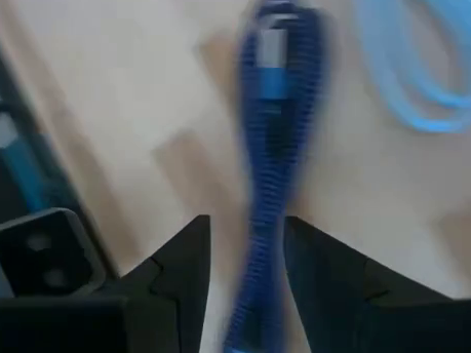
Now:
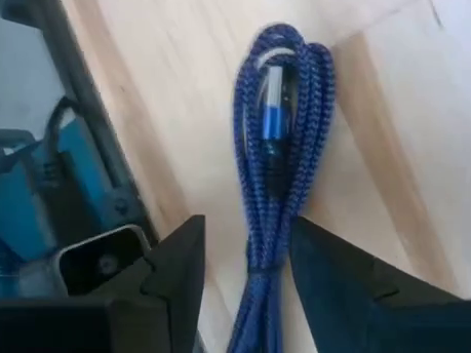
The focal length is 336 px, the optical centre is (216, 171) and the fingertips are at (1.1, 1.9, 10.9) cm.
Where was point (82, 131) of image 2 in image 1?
[18, 135]
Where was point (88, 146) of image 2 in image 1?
[23, 146]
